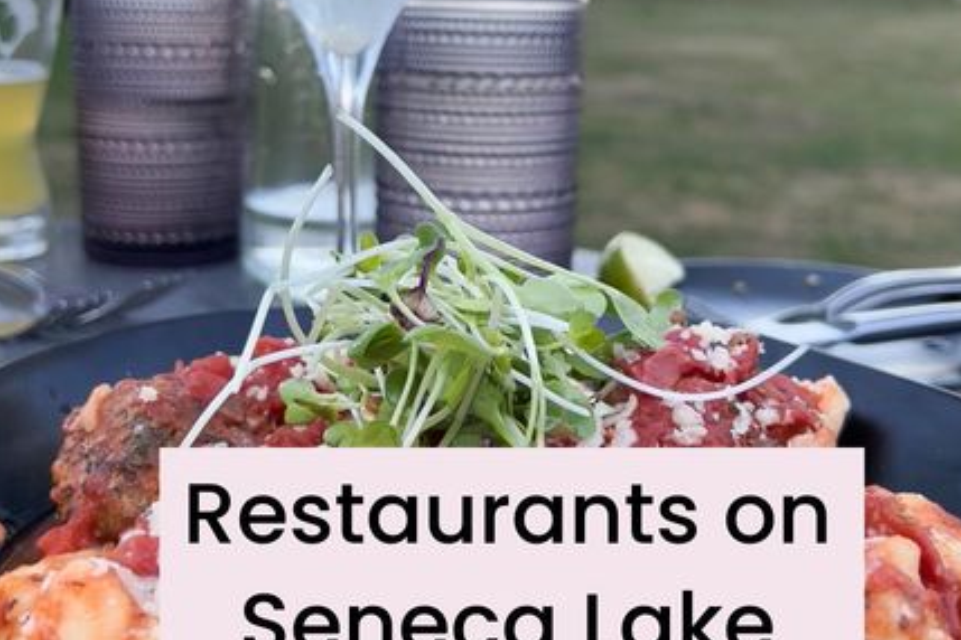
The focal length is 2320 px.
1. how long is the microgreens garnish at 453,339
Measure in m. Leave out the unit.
0.121
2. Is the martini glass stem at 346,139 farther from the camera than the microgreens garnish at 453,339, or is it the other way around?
martini glass stem
